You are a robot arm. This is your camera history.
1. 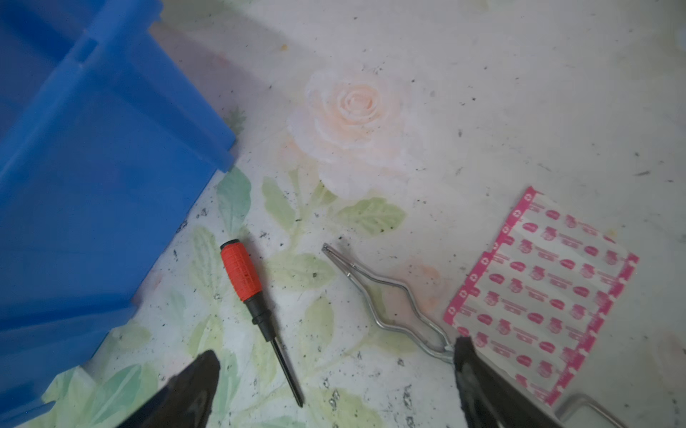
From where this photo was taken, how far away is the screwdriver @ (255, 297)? roughly 6.8 inches
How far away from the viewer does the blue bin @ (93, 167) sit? roughly 4.6 inches
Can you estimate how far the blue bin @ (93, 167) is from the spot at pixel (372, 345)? roughly 7.5 inches
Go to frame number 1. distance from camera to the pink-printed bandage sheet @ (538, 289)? roughly 6.7 inches
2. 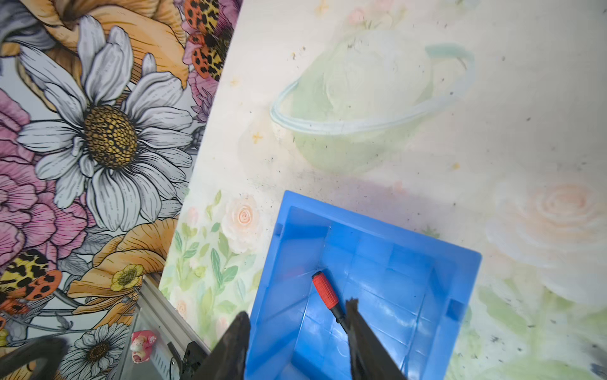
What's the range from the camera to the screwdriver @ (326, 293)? roughly 10.6 inches
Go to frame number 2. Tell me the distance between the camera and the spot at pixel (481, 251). roughly 8.4 inches
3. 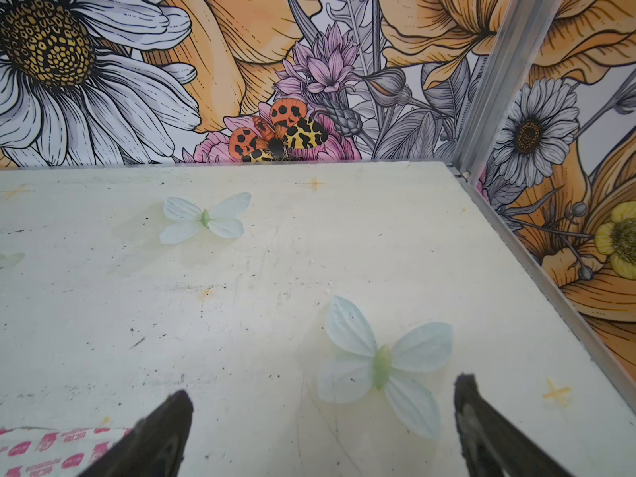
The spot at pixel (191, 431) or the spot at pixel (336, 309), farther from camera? the spot at pixel (336, 309)
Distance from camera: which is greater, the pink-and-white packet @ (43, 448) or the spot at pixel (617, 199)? the spot at pixel (617, 199)
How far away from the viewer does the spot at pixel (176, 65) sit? roughly 13.6 inches
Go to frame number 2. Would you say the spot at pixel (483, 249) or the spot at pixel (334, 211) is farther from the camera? the spot at pixel (483, 249)
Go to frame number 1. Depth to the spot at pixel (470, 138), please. roughly 7.5 inches
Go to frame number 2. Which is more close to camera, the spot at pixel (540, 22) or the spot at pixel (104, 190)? the spot at pixel (540, 22)
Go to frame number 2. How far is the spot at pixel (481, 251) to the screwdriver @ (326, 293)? roughly 6.7 inches
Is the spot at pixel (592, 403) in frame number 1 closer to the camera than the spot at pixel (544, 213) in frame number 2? yes
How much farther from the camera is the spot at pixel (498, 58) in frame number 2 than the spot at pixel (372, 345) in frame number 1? 1.9 inches
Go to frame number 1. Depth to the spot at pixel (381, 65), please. roughly 8.1 inches
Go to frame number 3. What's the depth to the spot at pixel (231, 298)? roughly 9.2 inches
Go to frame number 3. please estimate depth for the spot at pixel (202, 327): roughly 8.5 inches
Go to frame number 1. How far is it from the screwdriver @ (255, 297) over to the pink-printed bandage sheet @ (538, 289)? roughly 7.9 inches
